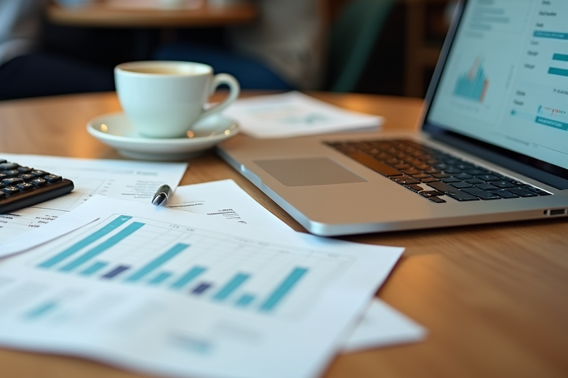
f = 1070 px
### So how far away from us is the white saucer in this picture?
96.0 centimetres

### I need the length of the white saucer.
13.8 centimetres

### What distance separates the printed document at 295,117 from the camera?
117.0 centimetres

